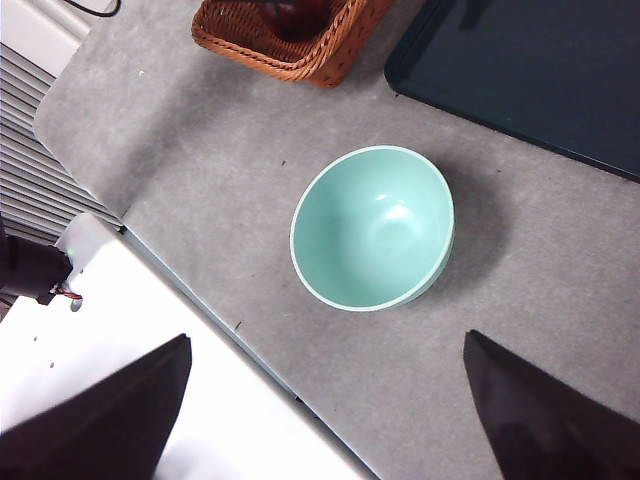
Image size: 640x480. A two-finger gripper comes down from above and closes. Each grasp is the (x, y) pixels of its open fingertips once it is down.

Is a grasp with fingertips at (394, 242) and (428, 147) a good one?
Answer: Yes

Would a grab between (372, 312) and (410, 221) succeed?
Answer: No

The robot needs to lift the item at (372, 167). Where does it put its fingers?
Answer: [[391, 220], [442, 163]]

